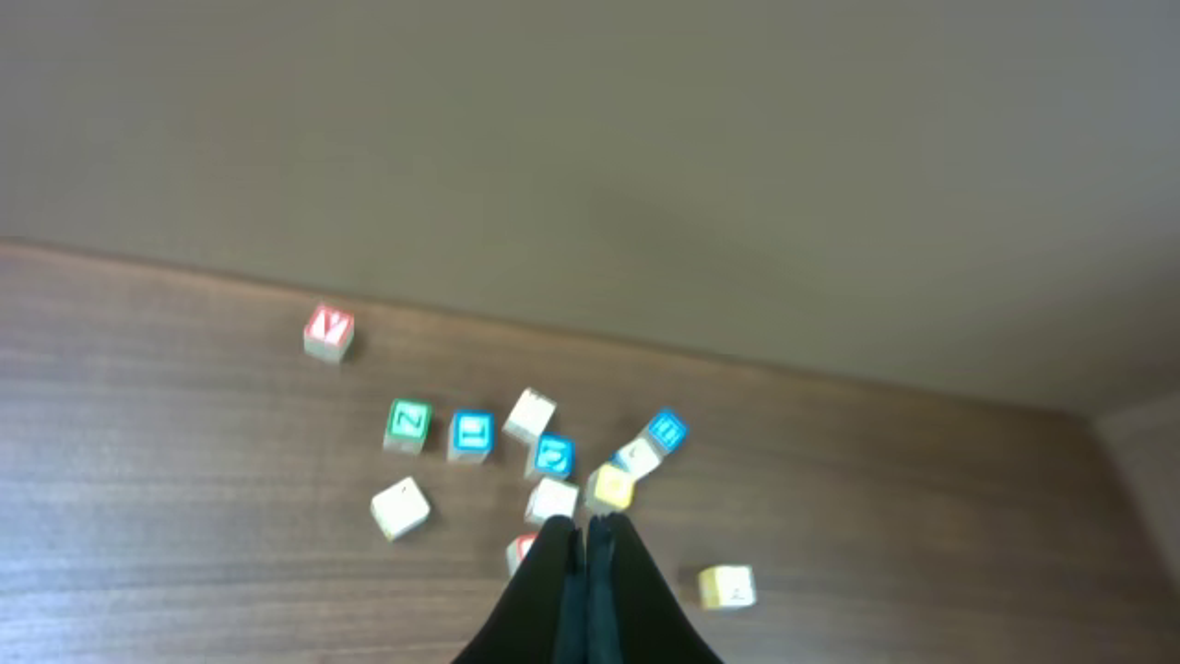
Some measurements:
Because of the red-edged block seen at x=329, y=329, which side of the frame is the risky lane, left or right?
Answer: left
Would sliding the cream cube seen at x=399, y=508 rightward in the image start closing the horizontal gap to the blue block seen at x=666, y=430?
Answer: yes
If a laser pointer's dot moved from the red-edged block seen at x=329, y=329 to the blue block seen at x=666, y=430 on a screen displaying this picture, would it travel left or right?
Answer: right
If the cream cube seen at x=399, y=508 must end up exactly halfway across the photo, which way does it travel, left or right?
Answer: right
